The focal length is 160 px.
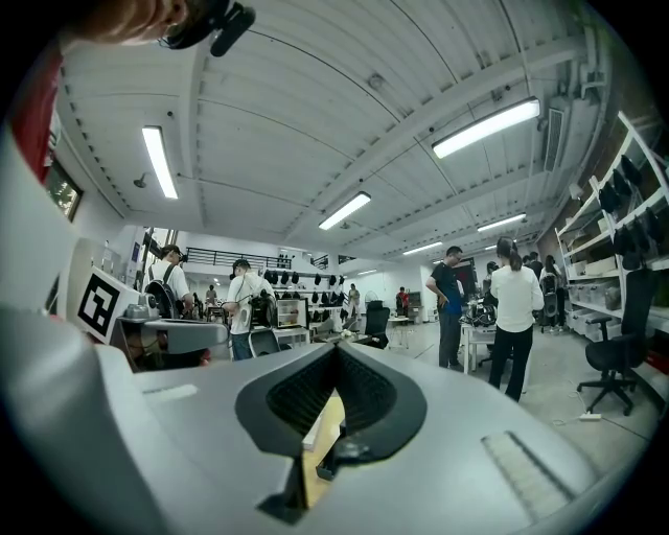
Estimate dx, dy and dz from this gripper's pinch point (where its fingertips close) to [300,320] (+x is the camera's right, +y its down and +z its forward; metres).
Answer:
(-0.572, 0.809, 2.201)

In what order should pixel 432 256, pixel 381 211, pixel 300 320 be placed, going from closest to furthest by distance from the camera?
pixel 300 320, pixel 381 211, pixel 432 256

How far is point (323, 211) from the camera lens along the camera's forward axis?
2.794 meters

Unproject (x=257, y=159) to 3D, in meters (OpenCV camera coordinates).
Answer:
(-0.986, -1.294, 1.589)

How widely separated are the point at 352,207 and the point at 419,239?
3.162 m

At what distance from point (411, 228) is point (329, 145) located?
2.907 metres

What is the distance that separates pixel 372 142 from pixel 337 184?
0.732 metres

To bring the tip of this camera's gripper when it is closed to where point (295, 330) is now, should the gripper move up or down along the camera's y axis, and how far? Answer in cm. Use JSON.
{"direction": "down", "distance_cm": 92.7}

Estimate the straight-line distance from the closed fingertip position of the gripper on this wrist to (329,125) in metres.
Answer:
1.872

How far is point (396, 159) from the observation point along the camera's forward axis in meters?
1.715

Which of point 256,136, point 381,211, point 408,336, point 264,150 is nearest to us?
point 256,136

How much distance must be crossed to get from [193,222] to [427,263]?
6305 millimetres

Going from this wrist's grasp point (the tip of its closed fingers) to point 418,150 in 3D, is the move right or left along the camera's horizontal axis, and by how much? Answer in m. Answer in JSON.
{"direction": "right", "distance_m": 0.997}

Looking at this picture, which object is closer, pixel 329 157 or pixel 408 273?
pixel 329 157

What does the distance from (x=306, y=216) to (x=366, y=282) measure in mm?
3058

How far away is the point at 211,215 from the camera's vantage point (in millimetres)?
2603

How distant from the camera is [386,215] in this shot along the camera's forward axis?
3148 mm

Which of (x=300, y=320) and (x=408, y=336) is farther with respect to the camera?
(x=408, y=336)

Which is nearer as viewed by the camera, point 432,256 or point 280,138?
point 280,138

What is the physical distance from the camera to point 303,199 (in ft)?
8.166

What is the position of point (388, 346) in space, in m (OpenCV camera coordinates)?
(1.138, 1.854, 3.221)

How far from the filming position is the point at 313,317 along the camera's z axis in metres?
3.210

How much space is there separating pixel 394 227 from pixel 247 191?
3006 millimetres

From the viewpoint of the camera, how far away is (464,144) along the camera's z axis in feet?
3.316

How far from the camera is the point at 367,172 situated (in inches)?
77.74

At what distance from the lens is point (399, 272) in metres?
4.865

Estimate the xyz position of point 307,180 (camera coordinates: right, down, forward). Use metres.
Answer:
(-0.433, -1.211, 2.069)
